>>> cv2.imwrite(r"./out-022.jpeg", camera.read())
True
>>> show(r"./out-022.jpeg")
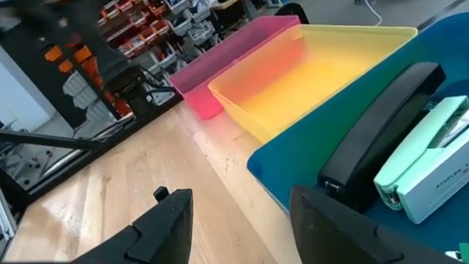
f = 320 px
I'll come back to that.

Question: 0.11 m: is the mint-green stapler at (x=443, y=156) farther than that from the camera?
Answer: Yes.

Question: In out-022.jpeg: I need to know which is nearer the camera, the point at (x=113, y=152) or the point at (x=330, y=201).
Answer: point at (x=330, y=201)

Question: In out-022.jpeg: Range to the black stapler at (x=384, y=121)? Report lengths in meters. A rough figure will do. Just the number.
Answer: 0.27

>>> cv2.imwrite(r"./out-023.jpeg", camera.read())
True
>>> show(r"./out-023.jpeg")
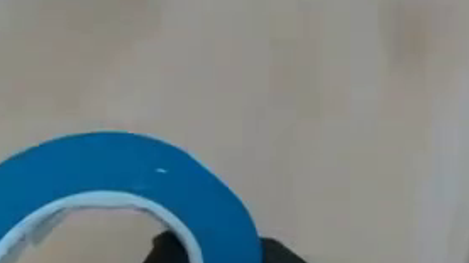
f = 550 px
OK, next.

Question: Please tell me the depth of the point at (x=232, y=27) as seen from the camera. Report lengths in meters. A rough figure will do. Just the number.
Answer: 0.18

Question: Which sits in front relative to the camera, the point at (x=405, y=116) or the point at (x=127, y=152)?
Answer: point at (x=127, y=152)

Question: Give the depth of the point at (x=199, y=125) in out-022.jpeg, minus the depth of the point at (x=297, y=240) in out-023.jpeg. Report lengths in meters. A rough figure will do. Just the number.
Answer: 0.42

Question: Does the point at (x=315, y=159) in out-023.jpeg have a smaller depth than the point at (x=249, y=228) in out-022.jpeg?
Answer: Yes.

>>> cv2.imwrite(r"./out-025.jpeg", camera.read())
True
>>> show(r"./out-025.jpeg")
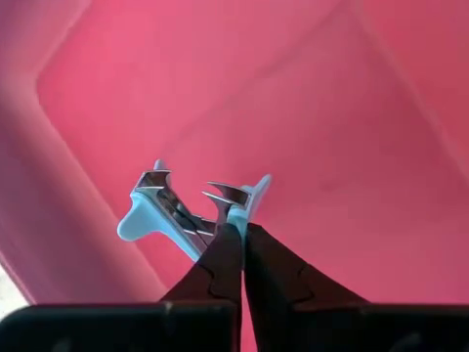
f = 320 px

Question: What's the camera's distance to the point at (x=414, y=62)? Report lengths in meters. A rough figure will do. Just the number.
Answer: 0.12

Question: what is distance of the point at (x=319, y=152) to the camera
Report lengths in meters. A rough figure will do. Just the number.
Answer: 0.14

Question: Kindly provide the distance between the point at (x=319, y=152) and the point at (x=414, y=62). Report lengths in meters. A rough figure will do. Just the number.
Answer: 0.05

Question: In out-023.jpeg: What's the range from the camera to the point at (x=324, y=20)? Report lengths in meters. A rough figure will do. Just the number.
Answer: 0.19

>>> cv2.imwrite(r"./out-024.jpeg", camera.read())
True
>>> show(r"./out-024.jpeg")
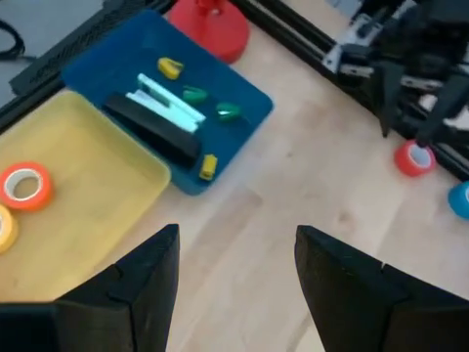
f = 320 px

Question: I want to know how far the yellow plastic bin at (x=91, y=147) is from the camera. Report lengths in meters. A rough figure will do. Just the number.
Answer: 0.44

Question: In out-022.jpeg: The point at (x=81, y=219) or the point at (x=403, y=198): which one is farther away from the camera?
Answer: point at (x=81, y=219)

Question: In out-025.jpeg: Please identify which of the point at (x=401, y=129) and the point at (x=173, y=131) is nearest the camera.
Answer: point at (x=401, y=129)

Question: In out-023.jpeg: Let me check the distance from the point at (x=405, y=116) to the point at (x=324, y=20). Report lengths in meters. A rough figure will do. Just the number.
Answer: 0.04

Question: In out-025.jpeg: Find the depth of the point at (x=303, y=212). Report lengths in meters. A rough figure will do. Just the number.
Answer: 0.15

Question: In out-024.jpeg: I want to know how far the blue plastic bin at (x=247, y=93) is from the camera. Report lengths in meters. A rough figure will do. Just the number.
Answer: 0.49

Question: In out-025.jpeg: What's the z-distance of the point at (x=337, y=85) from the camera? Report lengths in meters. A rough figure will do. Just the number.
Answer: 0.13

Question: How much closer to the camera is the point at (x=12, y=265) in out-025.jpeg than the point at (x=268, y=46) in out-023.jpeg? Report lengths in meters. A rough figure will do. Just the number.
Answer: 0.04

